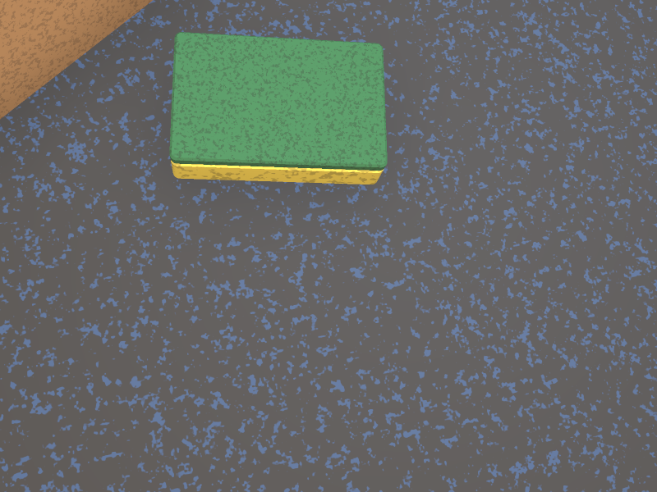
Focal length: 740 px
In the real world, how wide is the sponge at (277, 109)?
6.7 cm
Could you tell me how long the sponge at (277, 109) is in the real world?
9.7 cm
What depth would a depth sensor at the camera report for the sponge at (277, 109)?
34.0 cm
